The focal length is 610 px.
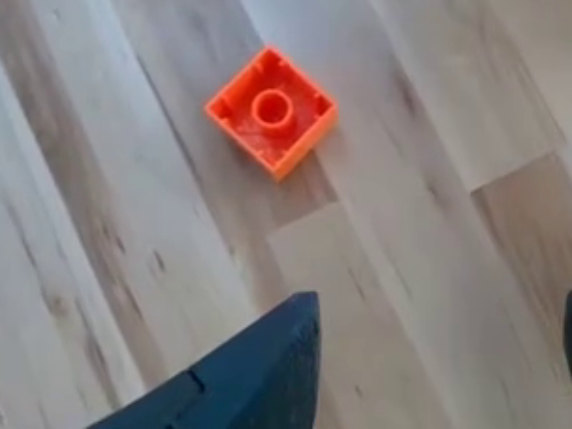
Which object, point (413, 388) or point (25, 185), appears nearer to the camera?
point (413, 388)

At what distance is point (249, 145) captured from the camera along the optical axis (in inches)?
8.17

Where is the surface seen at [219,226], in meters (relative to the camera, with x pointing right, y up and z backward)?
(-0.023, -0.004, -0.227)

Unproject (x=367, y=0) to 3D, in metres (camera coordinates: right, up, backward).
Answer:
(0.033, 0.084, -0.237)

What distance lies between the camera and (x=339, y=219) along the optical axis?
22.4cm

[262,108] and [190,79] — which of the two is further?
[190,79]

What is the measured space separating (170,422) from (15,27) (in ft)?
0.719

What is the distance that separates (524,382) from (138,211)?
15.2 cm

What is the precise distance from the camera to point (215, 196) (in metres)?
0.229

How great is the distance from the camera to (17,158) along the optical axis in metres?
0.237

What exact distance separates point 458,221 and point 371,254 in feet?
0.113

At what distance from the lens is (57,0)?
0.806 ft

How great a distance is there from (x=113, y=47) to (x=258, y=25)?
0.178 ft

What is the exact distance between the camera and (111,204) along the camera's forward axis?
0.760ft

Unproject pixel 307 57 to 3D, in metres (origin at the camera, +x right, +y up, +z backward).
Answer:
(0.009, 0.060, -0.235)

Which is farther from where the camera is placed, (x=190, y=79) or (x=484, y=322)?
(x=190, y=79)

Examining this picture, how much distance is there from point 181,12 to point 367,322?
13.7 cm

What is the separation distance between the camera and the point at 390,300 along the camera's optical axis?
21.7 centimetres

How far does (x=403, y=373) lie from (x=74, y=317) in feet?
0.383

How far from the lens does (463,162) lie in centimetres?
22.3

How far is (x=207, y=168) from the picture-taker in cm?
23.1
